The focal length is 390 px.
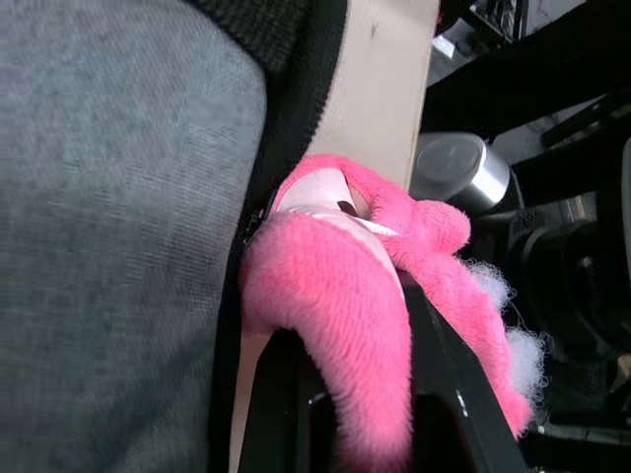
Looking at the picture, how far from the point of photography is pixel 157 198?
2.30 inches

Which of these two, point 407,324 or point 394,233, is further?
point 394,233

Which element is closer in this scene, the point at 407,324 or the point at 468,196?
the point at 407,324

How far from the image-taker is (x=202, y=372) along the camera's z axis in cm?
6.6

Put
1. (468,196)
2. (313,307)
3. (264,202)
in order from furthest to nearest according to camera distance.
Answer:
(468,196) → (264,202) → (313,307)

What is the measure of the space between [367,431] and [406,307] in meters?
0.022

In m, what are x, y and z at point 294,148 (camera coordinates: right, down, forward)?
(-0.005, -0.019, 0.083)

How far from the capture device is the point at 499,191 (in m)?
0.365

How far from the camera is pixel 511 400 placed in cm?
8.3

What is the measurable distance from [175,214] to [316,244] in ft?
0.074

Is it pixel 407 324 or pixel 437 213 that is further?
pixel 437 213

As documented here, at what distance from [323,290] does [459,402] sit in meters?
0.025

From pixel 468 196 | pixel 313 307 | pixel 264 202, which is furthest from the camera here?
pixel 468 196

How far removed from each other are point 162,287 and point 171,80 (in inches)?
1.27

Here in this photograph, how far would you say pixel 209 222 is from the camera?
65mm

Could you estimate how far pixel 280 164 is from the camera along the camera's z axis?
83mm

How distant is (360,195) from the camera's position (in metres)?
0.100

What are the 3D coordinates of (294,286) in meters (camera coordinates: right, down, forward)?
(-0.004, 0.007, 0.059)

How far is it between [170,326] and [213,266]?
0.012 metres

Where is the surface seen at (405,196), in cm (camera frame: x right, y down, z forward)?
(2.4, -1.1, 10.8)

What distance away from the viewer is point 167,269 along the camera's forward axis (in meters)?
0.061

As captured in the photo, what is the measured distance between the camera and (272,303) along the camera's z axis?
0.061m

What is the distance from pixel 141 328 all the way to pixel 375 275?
1.48 inches
